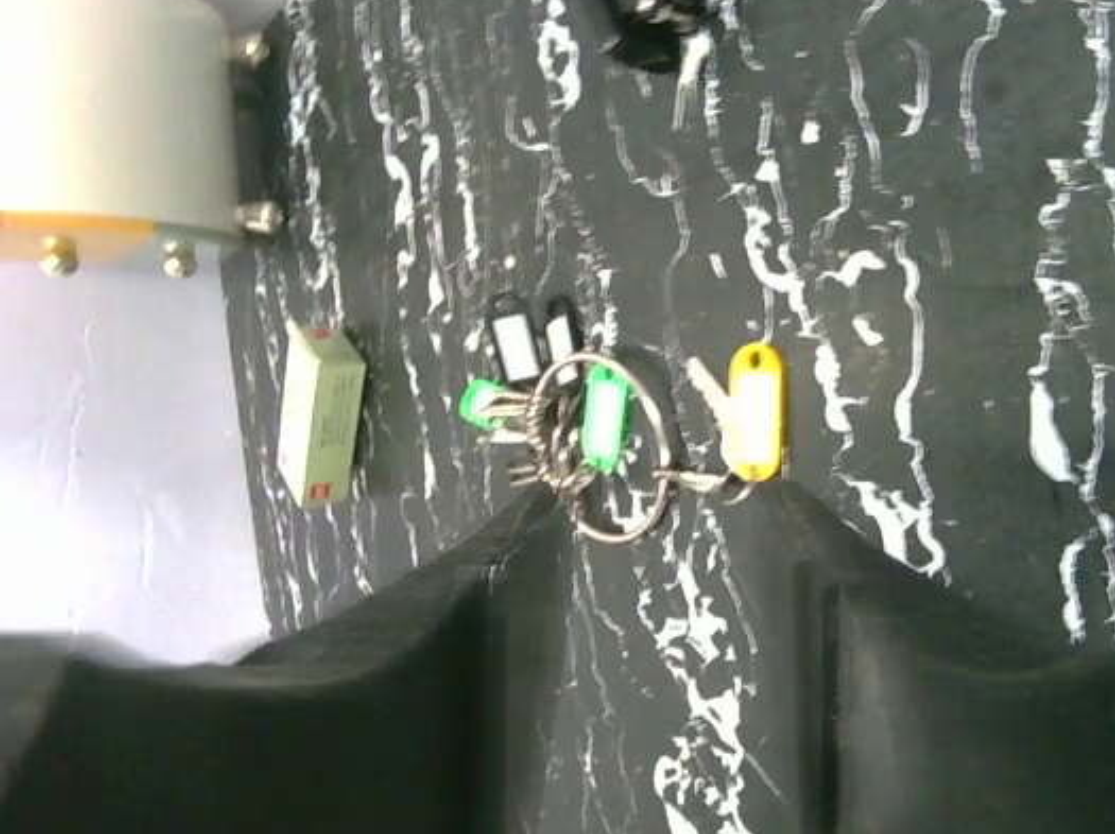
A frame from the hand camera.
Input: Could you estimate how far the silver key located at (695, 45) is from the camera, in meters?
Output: 0.306 meters
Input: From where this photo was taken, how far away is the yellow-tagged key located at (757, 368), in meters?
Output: 0.294 meters
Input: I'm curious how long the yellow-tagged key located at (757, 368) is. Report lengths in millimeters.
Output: 48 millimeters
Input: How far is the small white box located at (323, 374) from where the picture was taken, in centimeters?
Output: 52.2 centimeters
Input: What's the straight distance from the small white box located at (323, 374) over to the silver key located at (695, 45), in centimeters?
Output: 33.6 centimeters
